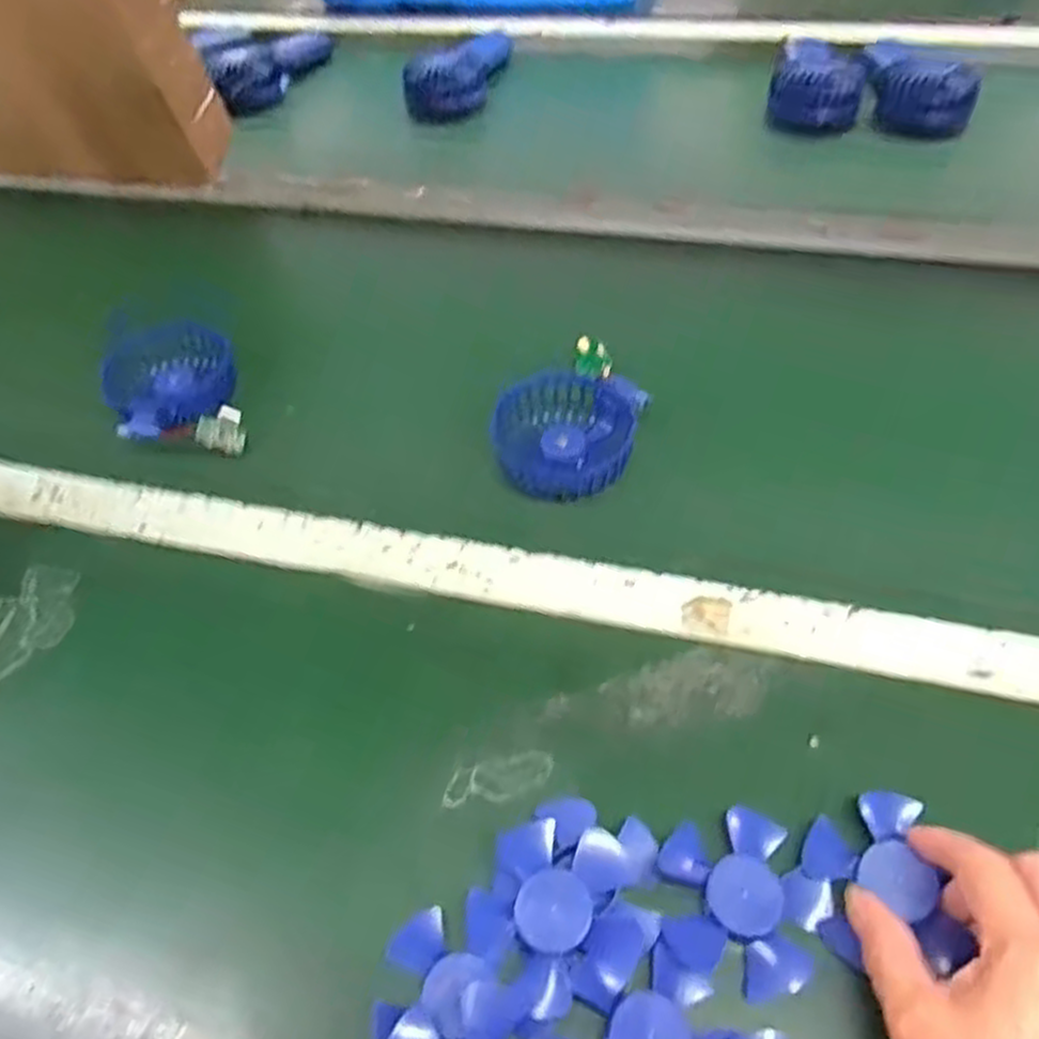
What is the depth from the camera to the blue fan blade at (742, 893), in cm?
34.8
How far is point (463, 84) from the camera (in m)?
0.894
